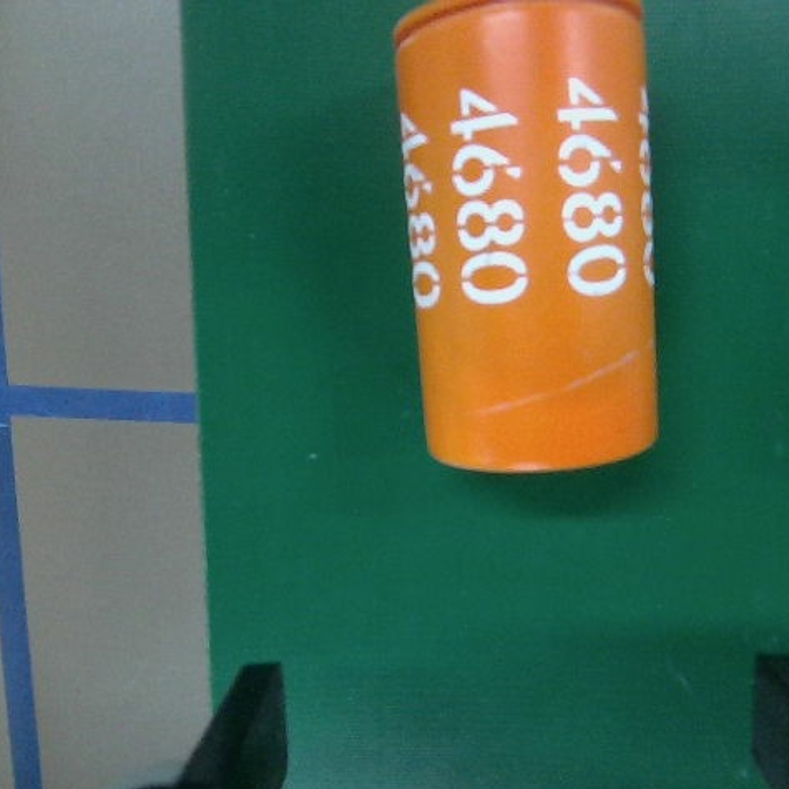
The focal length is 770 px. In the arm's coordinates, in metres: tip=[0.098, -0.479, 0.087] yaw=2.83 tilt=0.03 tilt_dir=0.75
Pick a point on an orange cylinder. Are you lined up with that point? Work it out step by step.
Orange cylinder: pixel (529, 248)
Where the gripper would land: (508, 629)
Gap right in the image ~ 0.003 m
Gap up in the image ~ 0.086 m
Image right, in the arm's axes = (cos(yaw), sin(yaw)) = (cos(2.83), sin(2.83)) = (-0.952, 0.307)
Image up, in the arm's axes = (-sin(yaw), cos(yaw)) = (-0.307, -0.952)
Move = gap right * image right + gap up * image up = 0.003 * (-0.952, 0.307) + 0.086 * (-0.307, -0.952) = (-0.029, -0.081) m
Target = tip + move = (0.098, -0.479) + (-0.029, -0.081) = (0.069, -0.560) m
Length of the move = sqrt((-0.029)**2 + (-0.081)**2) = 0.086 m
Lined up (within 0.02 m)? 0.086 >= 0.02, so no
